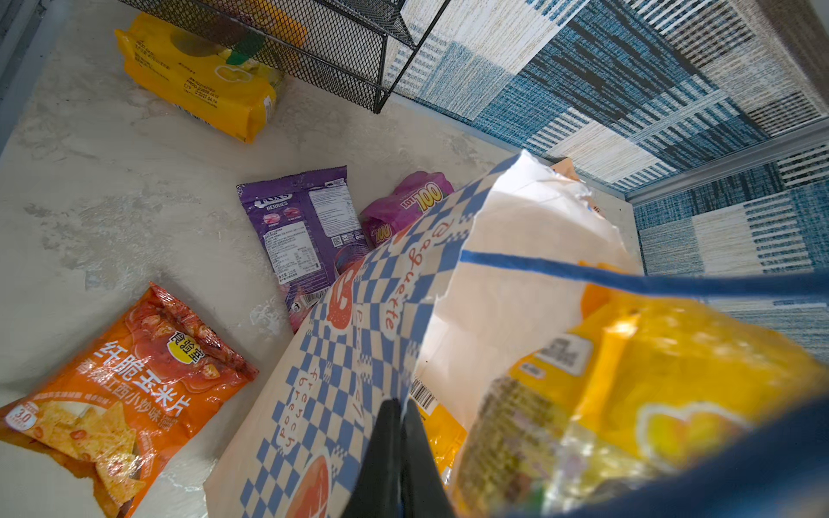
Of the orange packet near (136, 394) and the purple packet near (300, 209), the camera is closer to the orange packet.
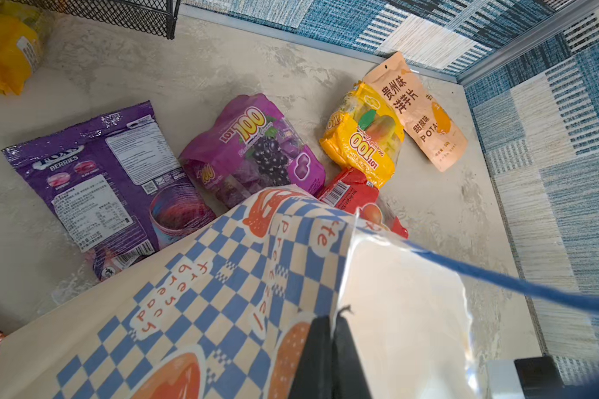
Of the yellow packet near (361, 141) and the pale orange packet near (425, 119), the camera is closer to the yellow packet.
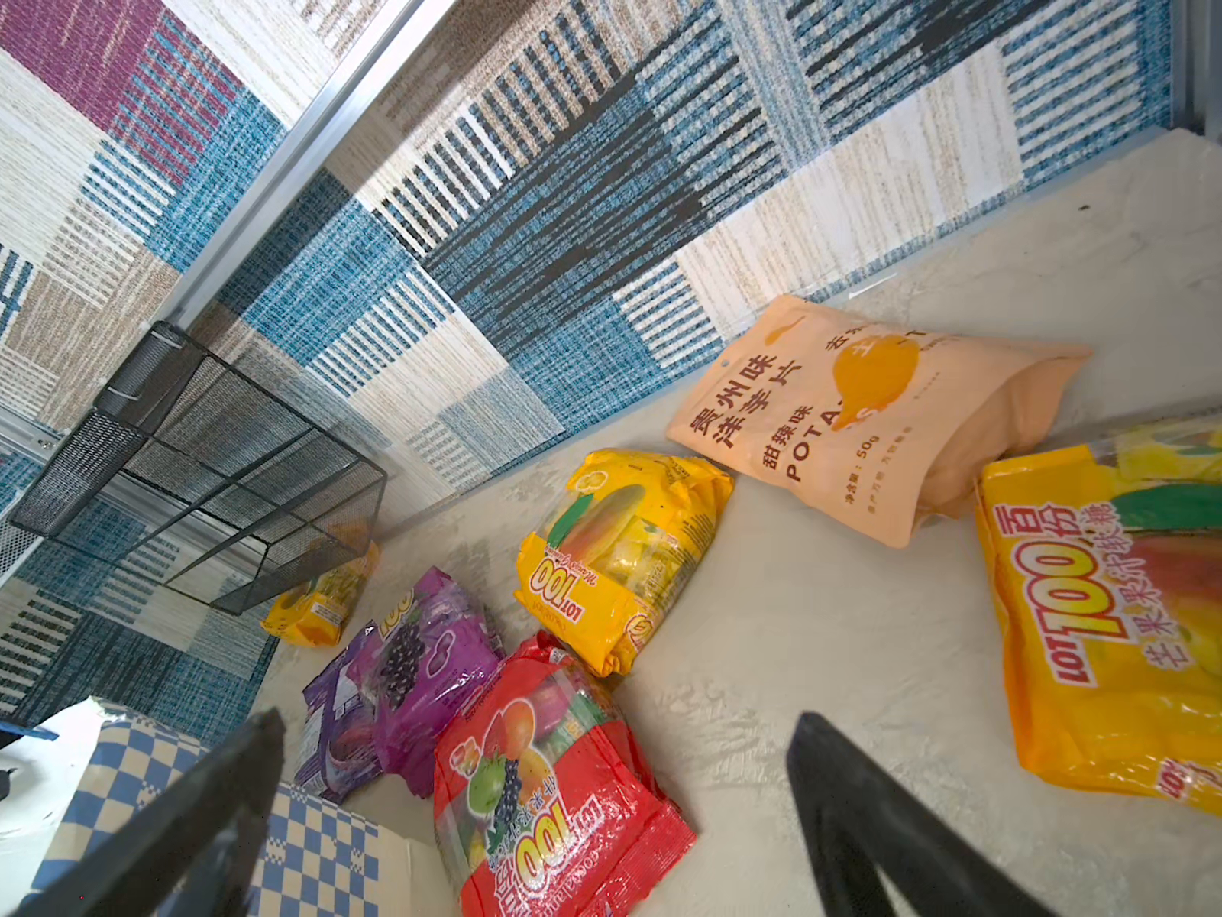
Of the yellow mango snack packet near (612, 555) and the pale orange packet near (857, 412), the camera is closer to the pale orange packet.
